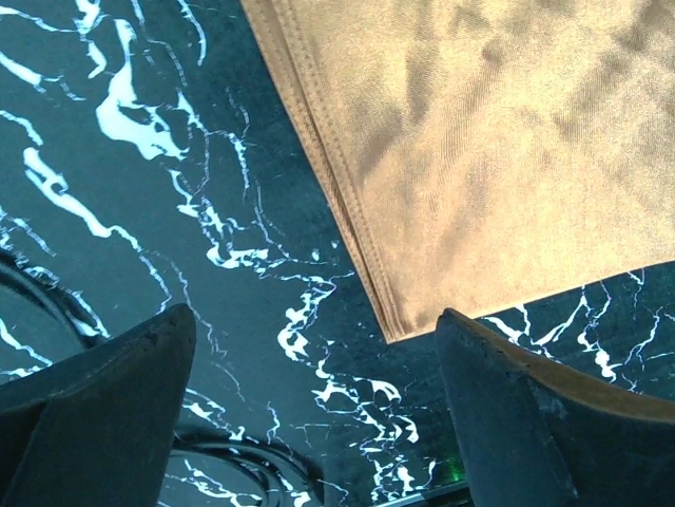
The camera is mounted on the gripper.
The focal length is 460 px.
how far past pixel (420, 118) is pixel (245, 242), depth-wise
(1) 0.9 cm (2) 2.1 cm (3) 3.2 cm (4) 1.3 cm
Answer: (3)
What's nearer the camera in this picture, pixel (448, 241) or pixel (38, 144)?
(1) pixel (448, 241) (2) pixel (38, 144)
Answer: (2)
What depth would a depth sensor at the camera report for pixel (431, 207)?
(1) 22.7 cm (2) 49.2 cm (3) 10.4 cm (4) 106.7 cm
Answer: (1)
Measure pixel (656, 254) to pixel (420, 118), straight line.
(1) 15.4 cm (2) 26.7 cm (3) 46.1 cm (4) 8.9 cm
Answer: (1)
How far into the scene is pixel (158, 219), counting from the camera?
(1) 11.0 cm (2) 44.8 cm (3) 22.2 cm
Answer: (3)
How far is pixel (448, 241) located from pixel (245, 242)?
(1) 77.7 cm (2) 20.4 cm (3) 39.8 cm (4) 10.5 cm
Answer: (4)
Tell me how far it is between pixel (38, 144) and pixel (158, 219).
(1) 6.1 cm (2) 13.3 cm (3) 2.8 cm
Answer: (1)
